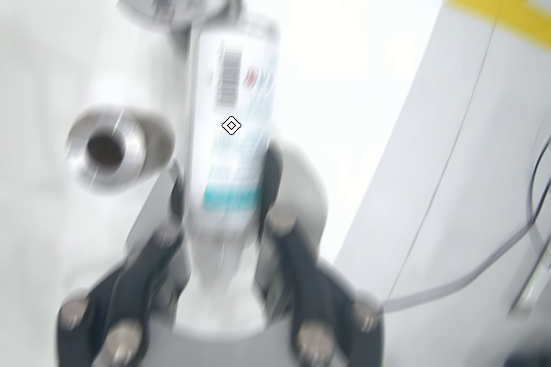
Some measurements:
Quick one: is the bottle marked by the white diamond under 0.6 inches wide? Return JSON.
{"result": false}
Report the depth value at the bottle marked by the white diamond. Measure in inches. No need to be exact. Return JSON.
{"result_in": 4}
